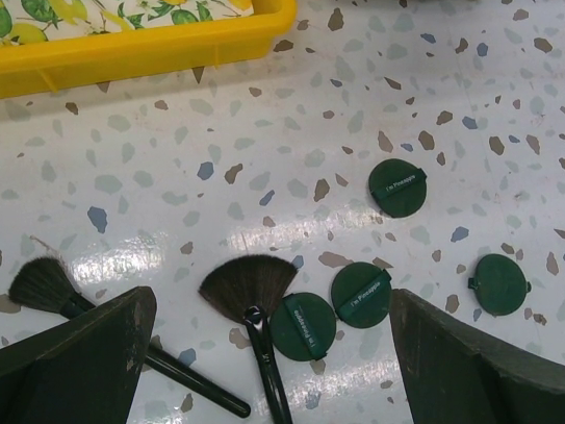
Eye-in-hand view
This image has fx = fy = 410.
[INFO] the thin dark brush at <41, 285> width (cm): 3.8
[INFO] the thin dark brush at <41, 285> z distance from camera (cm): 27.8
